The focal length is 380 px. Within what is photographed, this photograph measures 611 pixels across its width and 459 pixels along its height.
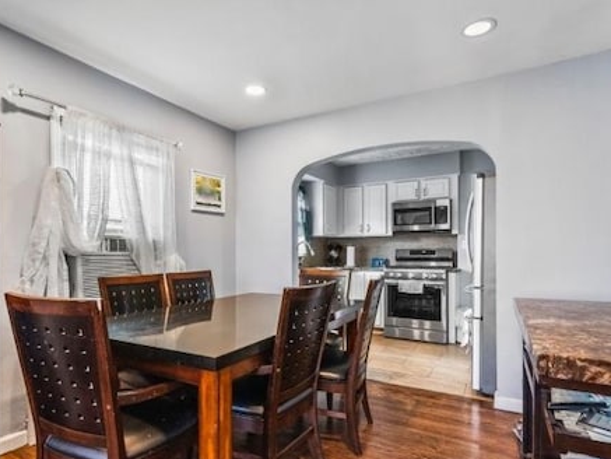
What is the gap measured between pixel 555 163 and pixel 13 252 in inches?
144

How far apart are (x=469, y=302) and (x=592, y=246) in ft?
8.17

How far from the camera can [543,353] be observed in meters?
1.07

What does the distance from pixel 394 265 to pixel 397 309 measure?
84cm

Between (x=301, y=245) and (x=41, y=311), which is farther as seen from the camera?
(x=301, y=245)

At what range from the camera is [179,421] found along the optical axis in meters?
1.42

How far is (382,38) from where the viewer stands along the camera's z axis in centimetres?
250

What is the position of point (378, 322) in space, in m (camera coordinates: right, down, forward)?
(1.03, 1.35, 5.42)

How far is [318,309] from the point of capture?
5.71ft

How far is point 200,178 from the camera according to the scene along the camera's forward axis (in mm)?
3772

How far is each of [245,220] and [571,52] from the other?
306cm

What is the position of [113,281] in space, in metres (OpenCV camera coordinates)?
(-1.12, 0.31, 2.15)

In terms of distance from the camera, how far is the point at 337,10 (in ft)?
7.20

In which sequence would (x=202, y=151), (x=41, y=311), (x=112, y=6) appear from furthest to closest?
(x=202, y=151), (x=112, y=6), (x=41, y=311)

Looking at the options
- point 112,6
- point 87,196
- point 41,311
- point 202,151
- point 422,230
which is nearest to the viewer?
point 41,311

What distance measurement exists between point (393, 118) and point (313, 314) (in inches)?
92.0

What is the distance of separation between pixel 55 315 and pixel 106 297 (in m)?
0.98

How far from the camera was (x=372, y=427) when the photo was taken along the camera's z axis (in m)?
2.48

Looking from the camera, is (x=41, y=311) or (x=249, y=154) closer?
(x=41, y=311)

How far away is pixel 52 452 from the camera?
1.30 m

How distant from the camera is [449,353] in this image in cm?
441

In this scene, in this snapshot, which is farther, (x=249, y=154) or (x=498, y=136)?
(x=249, y=154)

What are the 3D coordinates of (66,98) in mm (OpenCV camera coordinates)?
(-1660, -899, 2601)
